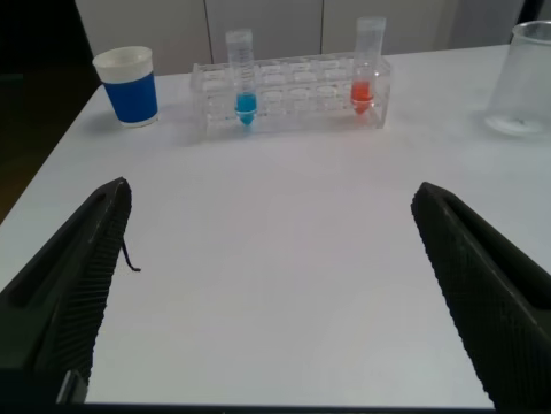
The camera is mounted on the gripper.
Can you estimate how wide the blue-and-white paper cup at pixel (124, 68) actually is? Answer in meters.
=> 0.065 m
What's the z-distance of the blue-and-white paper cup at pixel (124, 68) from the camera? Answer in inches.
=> 18.3 in
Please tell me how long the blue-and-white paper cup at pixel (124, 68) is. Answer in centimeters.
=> 10.7 cm
